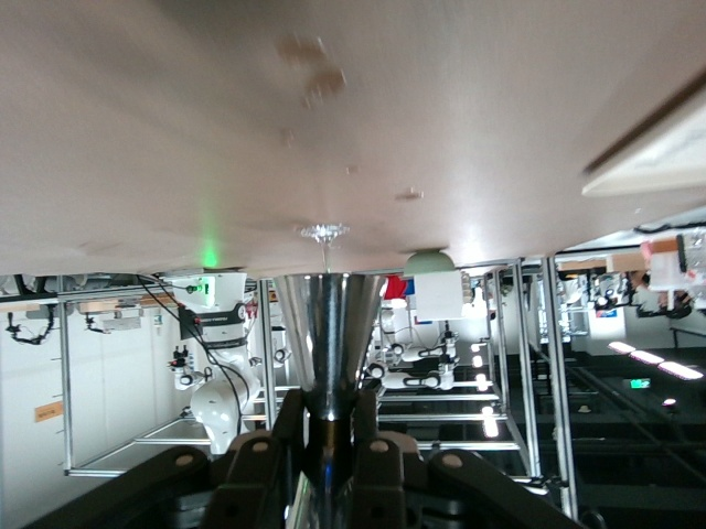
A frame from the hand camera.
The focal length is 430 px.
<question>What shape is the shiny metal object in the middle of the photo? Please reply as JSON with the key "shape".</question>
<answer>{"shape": "cone-like, flaring out toward its rim"}</answer>
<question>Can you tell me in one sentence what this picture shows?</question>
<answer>An upside-down view of a robotics lab shows a black gripper with a shiny metal cup by a pale tabletop with wet spots, with white robot arms and metal frames in the background.</answer>
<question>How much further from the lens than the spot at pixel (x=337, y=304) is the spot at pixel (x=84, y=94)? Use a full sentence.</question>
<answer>The spot at pixel (x=84, y=94) is more remote from the camera than the spot at pixel (x=337, y=304) by 1.0 in.</answer>
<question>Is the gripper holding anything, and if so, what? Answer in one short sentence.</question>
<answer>It is holding a shiny silver metal cup.</answer>
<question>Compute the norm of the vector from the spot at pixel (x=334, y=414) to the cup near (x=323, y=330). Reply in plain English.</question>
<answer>Straight-line distance, the spot at pixel (x=334, y=414) to the cup near (x=323, y=330): 1.1 in.</answer>
